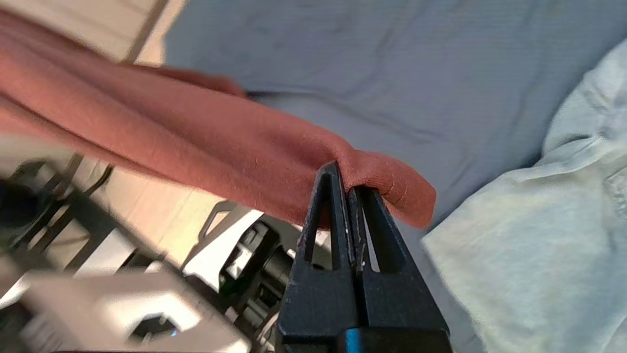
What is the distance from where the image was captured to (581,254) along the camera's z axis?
34.6 cm

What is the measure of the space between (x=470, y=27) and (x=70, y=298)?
0.520 m

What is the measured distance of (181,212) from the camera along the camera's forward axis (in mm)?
1301

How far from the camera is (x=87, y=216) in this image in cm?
51.3

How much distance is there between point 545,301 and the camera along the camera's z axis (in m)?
0.354

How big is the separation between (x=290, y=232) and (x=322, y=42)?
21.65 inches

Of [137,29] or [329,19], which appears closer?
[329,19]

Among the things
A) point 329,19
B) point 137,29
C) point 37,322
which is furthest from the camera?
point 137,29

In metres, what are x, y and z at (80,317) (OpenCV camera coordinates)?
(-0.190, 0.114, 0.252)

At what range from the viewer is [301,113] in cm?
46.8

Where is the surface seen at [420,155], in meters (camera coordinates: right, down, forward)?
(0.136, -0.029, 0.410)

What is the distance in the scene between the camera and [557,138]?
0.369 m

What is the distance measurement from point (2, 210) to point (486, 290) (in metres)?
0.703

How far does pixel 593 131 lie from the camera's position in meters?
0.333

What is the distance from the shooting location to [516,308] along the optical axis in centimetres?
37.1

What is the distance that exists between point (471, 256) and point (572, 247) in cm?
10.3

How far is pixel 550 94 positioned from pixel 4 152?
1.693 metres

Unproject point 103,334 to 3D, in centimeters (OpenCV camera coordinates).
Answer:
(-17.3, 12.8, 25.4)

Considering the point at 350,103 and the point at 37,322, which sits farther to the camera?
the point at 350,103

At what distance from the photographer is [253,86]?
1.637ft

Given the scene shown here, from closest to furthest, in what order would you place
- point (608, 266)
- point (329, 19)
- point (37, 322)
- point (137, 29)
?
1. point (37, 322)
2. point (608, 266)
3. point (329, 19)
4. point (137, 29)

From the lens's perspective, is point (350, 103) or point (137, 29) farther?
point (137, 29)

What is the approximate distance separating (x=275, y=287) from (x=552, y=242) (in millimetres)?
742
